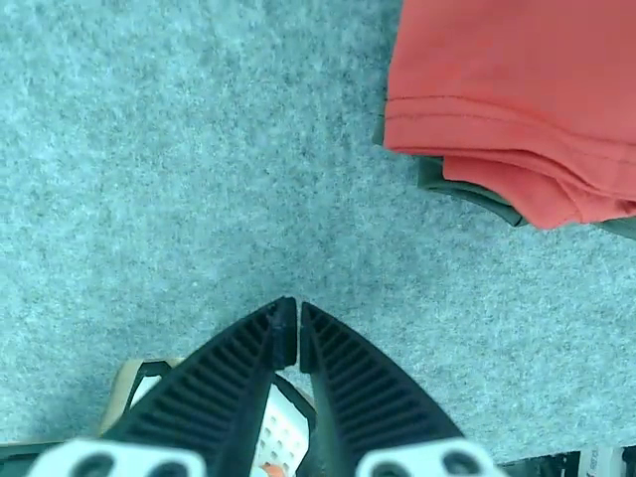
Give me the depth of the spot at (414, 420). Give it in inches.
Depth: 3.4 in.
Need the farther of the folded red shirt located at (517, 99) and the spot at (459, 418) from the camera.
Probably the spot at (459, 418).
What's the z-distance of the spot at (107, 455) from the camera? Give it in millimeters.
71 mm from the camera.
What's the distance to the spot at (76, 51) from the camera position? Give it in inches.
7.6 in or so.
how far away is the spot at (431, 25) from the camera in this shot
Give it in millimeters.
Close to 160 mm.
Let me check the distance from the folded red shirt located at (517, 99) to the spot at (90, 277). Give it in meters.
Somewhere around 0.213 m.
